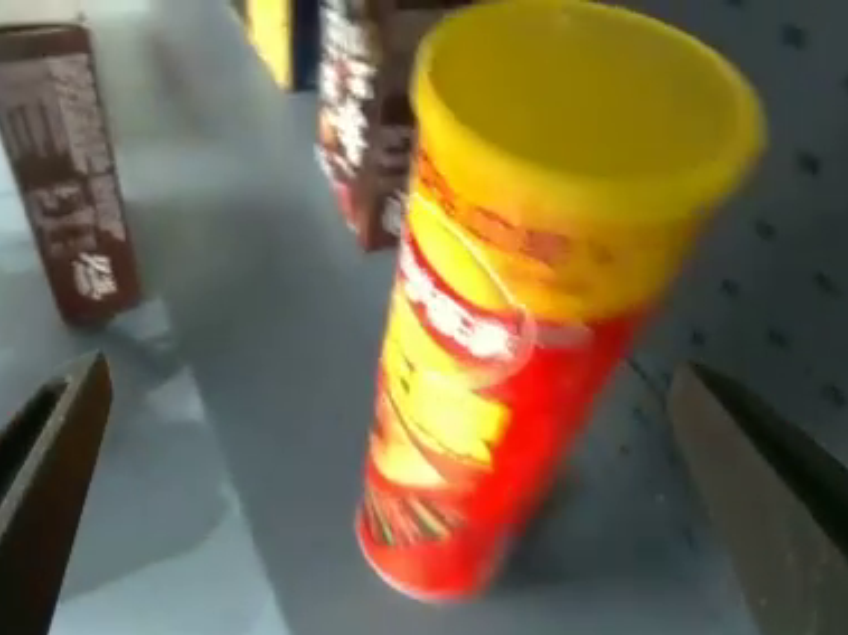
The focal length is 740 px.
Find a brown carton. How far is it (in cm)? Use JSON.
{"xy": [57, 166], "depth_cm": 30.7}
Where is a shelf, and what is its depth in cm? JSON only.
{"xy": [236, 468], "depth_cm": 34.1}
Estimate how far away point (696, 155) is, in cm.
14.2
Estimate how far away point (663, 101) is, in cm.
15.0
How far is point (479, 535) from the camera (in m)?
0.260
